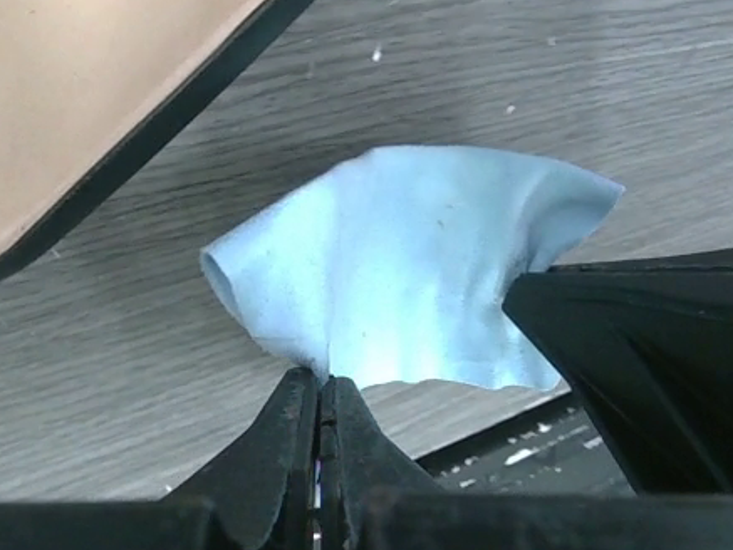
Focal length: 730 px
Input: What distance separates the spot at (554, 32) from the camera?
(1) 105 mm
(2) 24 mm
(3) 50 mm
(4) 220 mm
Output: 4
Input: What distance separates the spot at (354, 67) from the camera?
(1) 187 mm
(2) 104 mm
Output: 1
Input: What distance separates the spot at (41, 126) from the camera?
(1) 140 mm
(2) 14 mm
(3) 31 mm
(4) 65 mm
Output: 1
Input: What distance separates the spot at (524, 421) from the camera?
(1) 262 mm
(2) 424 mm
Output: 1
Input: What distance separates the spot at (12, 123) from the camera?
(1) 138 mm
(2) 224 mm
Output: 1
Input: What distance separates the spot at (636, 394) from the camera?
(1) 170 mm
(2) 550 mm
(3) 306 mm
(4) 94 mm
Output: 1
Input: How far is the spot at (633, 352) from me, looking through this camera?
(1) 165 mm
(2) 101 mm
Output: 1
